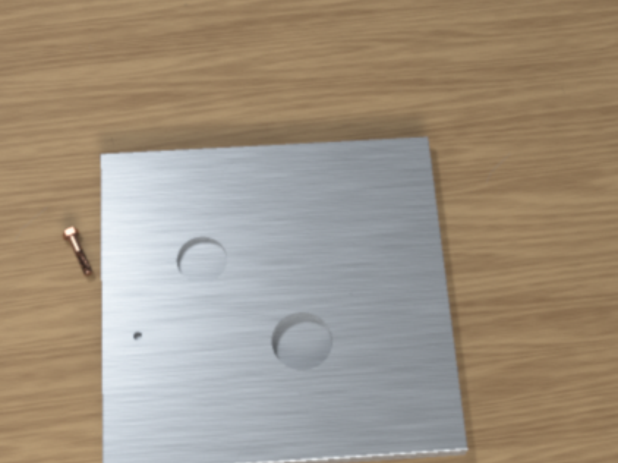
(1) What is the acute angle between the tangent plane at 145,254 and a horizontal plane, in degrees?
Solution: 0
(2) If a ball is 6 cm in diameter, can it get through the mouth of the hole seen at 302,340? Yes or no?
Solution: no
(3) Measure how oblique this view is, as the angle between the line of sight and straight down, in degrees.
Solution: 24
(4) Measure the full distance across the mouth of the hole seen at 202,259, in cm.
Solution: 3
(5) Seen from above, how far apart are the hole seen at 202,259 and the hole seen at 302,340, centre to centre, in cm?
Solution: 8
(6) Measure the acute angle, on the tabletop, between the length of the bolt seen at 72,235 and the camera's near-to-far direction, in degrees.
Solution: 29
